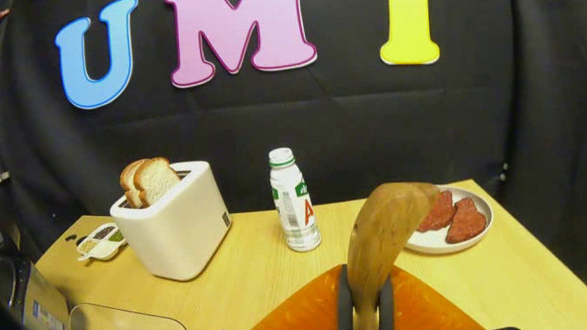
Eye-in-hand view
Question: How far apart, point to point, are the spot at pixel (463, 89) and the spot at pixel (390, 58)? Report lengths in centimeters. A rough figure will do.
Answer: My estimate is 23 cm.

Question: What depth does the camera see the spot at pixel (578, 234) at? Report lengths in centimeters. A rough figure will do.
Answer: Close to 49 cm.

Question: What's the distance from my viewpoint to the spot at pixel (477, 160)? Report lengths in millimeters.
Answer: Approximately 710 mm.

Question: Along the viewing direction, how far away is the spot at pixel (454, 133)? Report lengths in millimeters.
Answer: That's 677 mm.

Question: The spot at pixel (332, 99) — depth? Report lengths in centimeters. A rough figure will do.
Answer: Around 65 cm.

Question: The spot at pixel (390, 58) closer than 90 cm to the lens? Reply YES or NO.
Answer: YES

